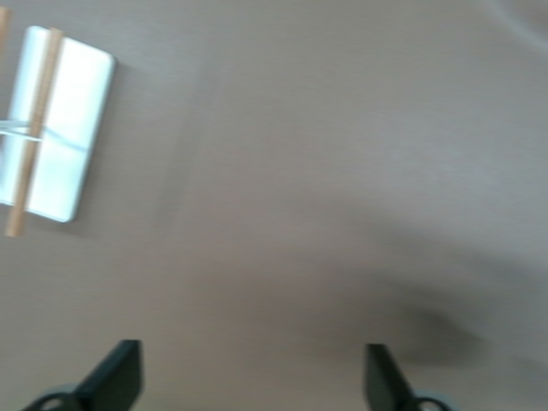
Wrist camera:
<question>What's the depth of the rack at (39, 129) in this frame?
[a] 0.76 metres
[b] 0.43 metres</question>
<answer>b</answer>
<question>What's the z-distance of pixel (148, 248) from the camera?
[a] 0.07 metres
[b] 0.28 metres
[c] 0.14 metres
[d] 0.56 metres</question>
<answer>d</answer>
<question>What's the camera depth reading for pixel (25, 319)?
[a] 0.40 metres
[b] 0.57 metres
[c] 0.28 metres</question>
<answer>b</answer>
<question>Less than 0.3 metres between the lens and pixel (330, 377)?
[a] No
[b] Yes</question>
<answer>a</answer>
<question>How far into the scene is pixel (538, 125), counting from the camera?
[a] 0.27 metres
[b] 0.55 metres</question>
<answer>b</answer>
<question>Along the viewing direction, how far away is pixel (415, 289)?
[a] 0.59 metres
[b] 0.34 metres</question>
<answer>a</answer>
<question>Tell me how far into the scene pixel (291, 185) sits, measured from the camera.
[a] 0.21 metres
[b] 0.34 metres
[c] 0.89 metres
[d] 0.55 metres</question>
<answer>d</answer>
